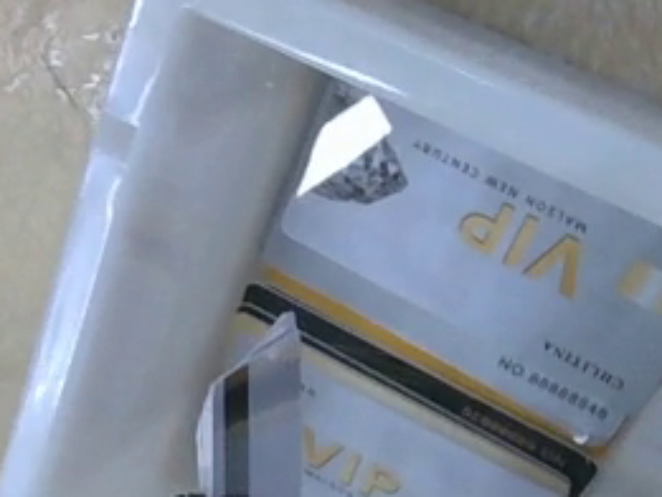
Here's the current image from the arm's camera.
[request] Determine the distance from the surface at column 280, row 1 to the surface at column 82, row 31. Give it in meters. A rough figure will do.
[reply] 0.12 m
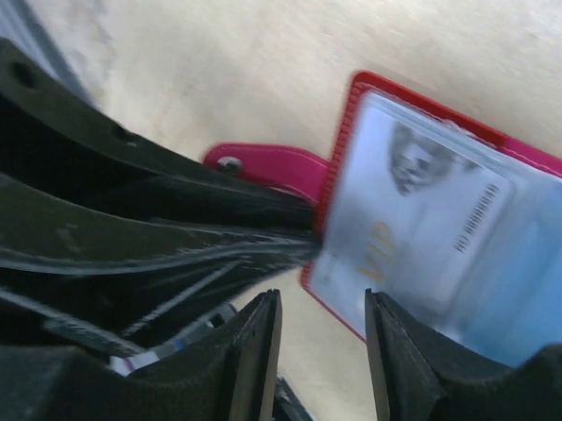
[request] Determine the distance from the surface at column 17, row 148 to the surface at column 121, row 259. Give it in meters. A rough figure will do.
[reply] 0.04 m
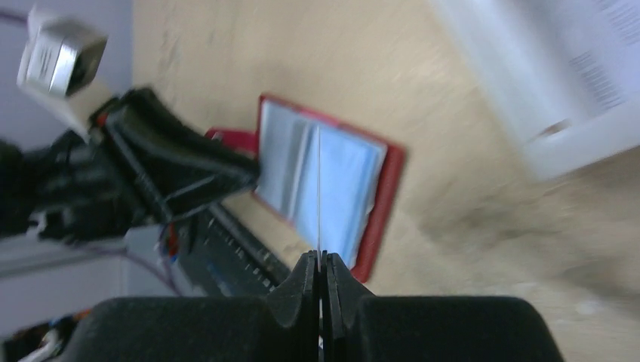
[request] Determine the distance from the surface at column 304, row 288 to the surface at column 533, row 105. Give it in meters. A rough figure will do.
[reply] 0.11 m
